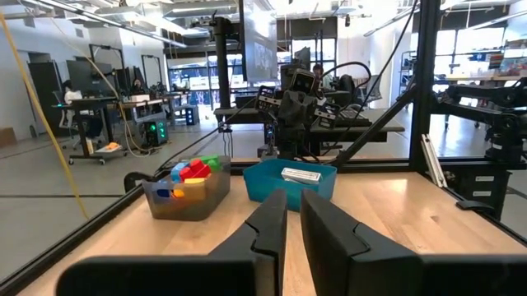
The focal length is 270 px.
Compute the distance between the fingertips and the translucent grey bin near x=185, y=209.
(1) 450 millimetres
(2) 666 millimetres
1
